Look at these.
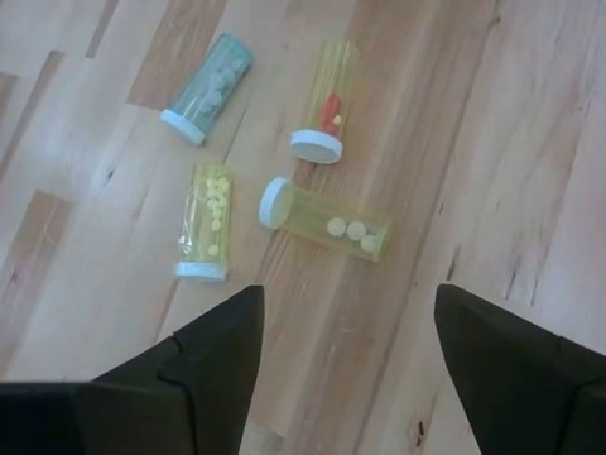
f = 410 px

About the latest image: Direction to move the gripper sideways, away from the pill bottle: right.
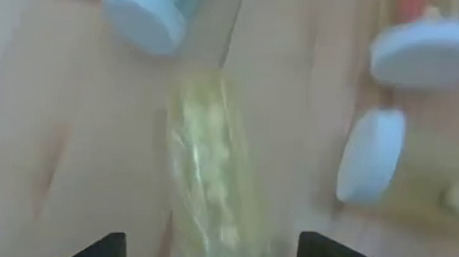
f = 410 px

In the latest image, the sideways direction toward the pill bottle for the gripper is right.
